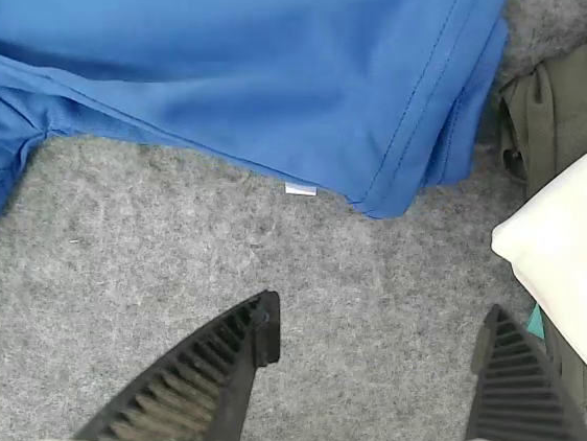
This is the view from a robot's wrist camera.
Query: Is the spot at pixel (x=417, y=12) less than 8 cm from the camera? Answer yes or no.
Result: No
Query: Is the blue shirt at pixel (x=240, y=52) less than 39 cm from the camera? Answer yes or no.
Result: Yes
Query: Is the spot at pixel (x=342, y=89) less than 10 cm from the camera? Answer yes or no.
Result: No
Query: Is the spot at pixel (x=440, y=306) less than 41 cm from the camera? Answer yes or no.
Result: Yes
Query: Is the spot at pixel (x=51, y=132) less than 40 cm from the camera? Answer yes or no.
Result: Yes
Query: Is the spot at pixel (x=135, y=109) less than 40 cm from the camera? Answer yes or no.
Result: Yes
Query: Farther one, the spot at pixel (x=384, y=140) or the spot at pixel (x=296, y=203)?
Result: The spot at pixel (x=296, y=203)
